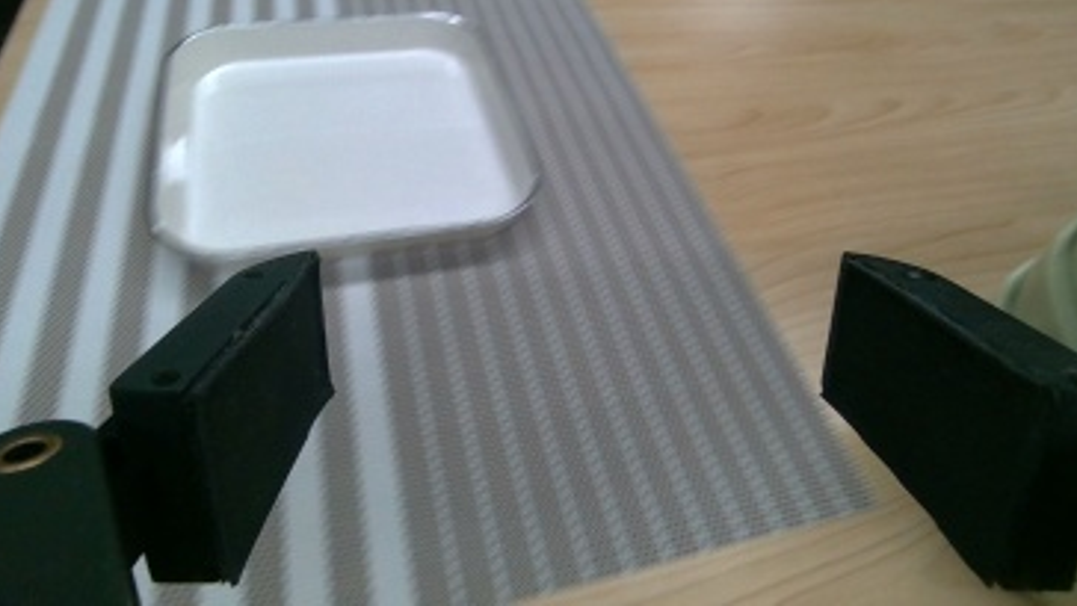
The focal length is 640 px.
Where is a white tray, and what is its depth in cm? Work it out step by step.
Position in the image: (344, 149)
Edges: (159, 147), (516, 125)
Span in the image = √((516 - 159)² + (147 - 125)²) = 358 px
Real span ≈ 15.1 cm
Depth = focal length × real span / span in the image = 640 × 15.1 / 358 = 27.0 cm
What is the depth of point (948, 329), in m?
0.076
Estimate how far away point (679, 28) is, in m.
0.394
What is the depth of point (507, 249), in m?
0.263
